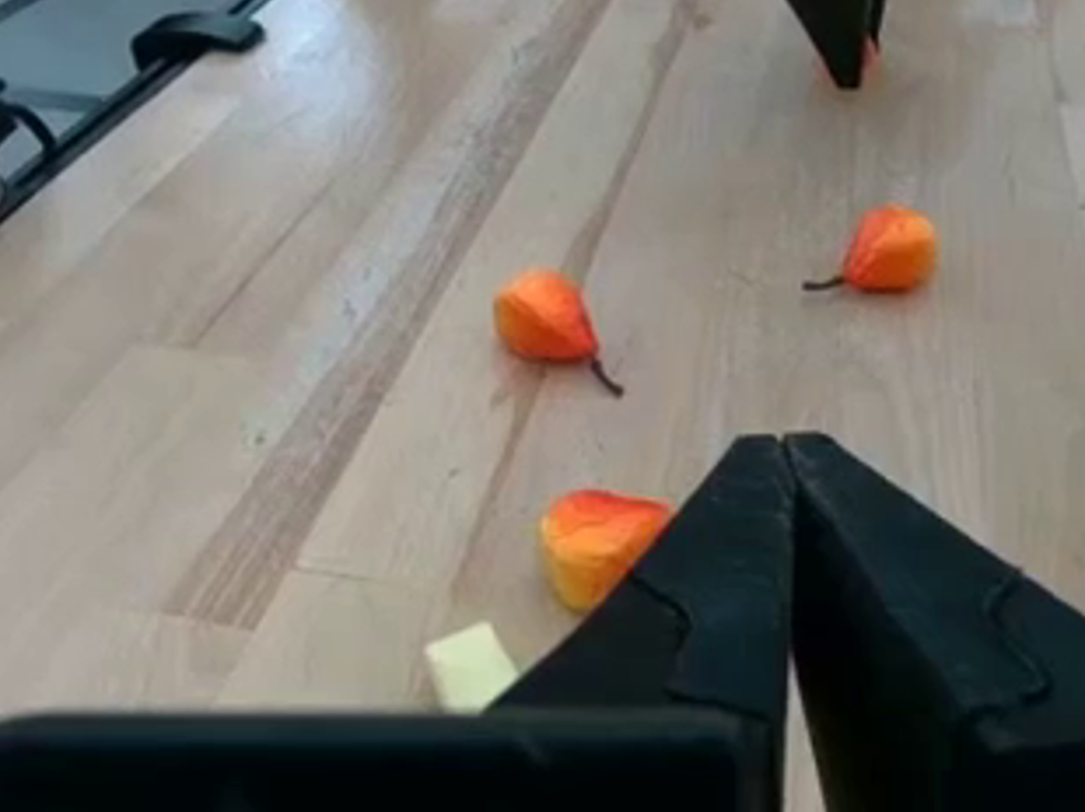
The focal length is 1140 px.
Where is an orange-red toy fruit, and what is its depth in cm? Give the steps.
Location: (603, 526)
Edges: (551, 583), (624, 498)
Size in pixels = √((624 - 551)² + (583 - 498)²) = 112 px
Actual size ≈ 2.8 cm
Depth = focal length × actual size / size in pixels = 1140 × 2.8 / 112 = 28.5 cm
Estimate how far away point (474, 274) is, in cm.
42.1
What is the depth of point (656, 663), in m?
0.063
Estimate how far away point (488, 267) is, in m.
0.424
